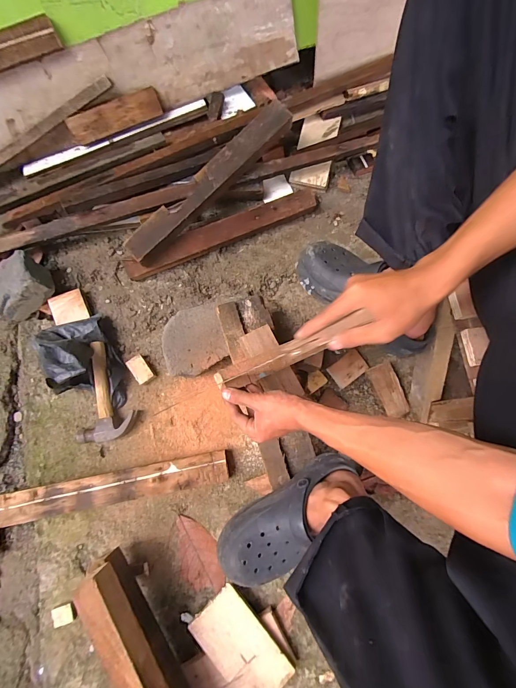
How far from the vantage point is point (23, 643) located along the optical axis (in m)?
0.61

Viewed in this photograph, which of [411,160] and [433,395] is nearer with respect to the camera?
[411,160]

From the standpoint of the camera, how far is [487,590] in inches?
9.09

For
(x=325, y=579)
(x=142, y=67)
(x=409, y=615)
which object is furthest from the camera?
(x=142, y=67)

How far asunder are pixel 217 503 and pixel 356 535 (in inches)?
13.59

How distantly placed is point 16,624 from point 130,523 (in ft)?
0.93

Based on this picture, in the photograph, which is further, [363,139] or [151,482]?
[363,139]

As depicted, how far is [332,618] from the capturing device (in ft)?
1.07

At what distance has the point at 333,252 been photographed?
1.899 ft

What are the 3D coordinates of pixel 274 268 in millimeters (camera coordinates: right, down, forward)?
(42, -191, 803)

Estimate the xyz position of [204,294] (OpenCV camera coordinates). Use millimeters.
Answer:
(-133, -123, 795)

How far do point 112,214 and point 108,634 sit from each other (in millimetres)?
788

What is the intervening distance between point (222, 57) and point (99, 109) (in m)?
0.34

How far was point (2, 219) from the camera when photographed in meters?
0.71

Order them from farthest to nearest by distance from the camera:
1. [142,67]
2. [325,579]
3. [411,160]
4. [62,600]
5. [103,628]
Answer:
[142,67]
[62,600]
[103,628]
[411,160]
[325,579]

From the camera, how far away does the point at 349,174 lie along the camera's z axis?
2.774 ft

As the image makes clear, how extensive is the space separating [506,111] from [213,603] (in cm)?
84.6

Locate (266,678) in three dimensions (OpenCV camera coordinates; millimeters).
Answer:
(14, 587, 556)

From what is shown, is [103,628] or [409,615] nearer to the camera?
[409,615]

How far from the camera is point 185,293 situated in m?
0.78

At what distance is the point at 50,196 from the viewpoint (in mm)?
727

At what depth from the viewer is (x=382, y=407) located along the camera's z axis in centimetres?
71.0

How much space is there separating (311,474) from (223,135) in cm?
79.1
